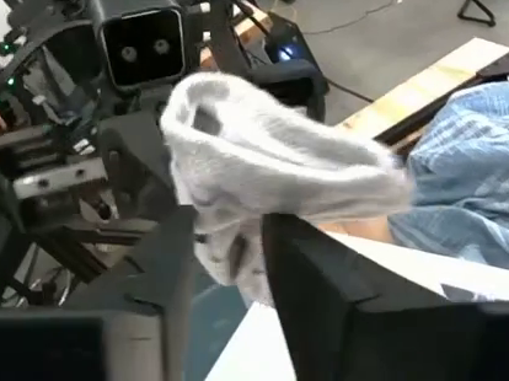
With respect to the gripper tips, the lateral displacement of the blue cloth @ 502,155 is 305 mm right.
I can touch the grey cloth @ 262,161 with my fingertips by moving 5 mm right, 20 mm up and 2 mm back.
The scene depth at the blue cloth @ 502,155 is 412 mm.
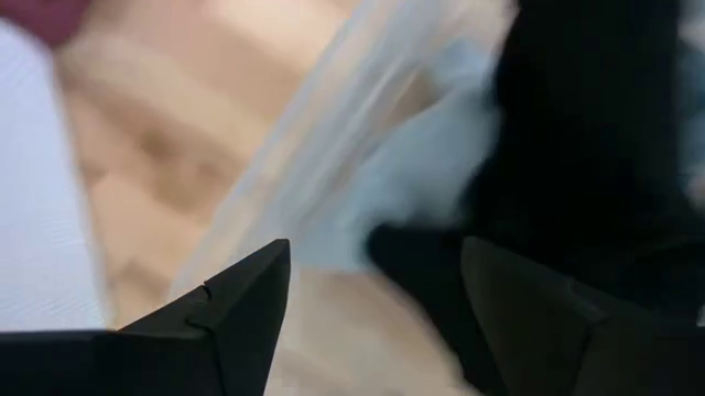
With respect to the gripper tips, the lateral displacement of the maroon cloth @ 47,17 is 204 mm left.
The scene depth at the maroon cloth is 227 mm.
